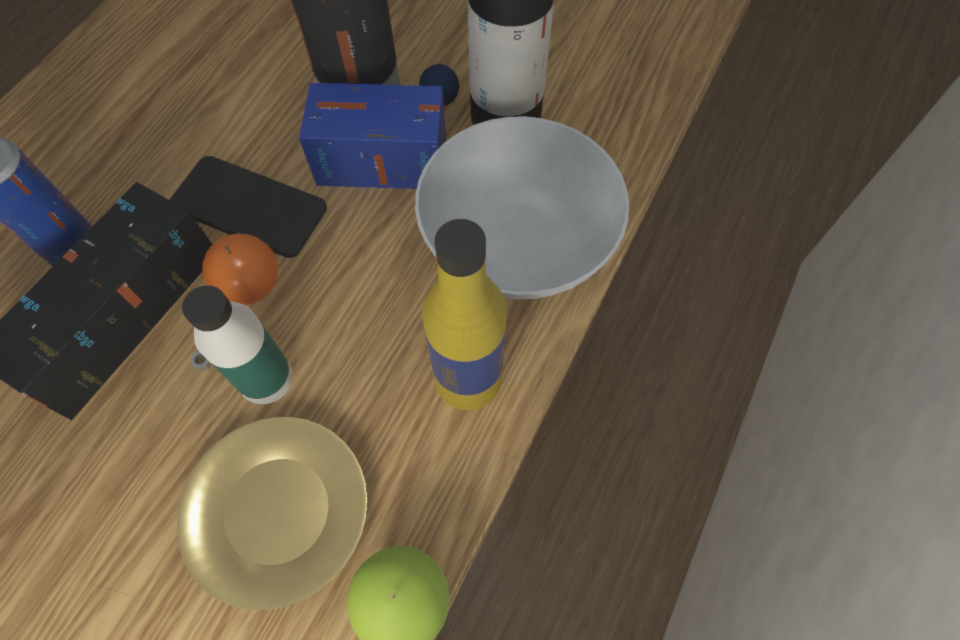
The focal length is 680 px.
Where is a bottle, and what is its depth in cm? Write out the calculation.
Pixel: (237, 345)
Edges: (214, 366), (258, 321)
Size in the image = sqrt((258 - 214)^2 + (366 - 321)^2) = 63 px
Actual size ≈ 4.6 cm
Distance from the camera = focal length * actual size / size in the image = 680 * 4.6 / 63 = 49.7 cm
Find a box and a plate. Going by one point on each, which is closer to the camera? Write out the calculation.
Box: at (371, 133), depth ≈ 63.0 cm
Plate: at (271, 513), depth ≈ 55.4 cm
Comparison: 55.4 < 63.0
Answer: plate
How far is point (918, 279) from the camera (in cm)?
75.3
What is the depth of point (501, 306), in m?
0.47
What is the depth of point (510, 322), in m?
0.63
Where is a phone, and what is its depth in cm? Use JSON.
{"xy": [250, 205], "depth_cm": 67.7}
